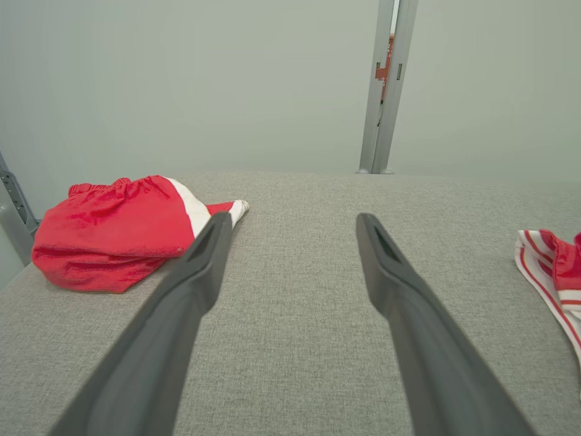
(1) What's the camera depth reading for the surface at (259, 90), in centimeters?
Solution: 70 cm
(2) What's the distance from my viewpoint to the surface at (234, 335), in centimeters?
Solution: 23 cm
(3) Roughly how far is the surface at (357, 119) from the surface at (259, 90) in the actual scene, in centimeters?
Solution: 25 cm
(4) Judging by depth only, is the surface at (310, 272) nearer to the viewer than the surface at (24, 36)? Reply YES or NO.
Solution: YES
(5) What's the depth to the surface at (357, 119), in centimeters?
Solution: 73 cm
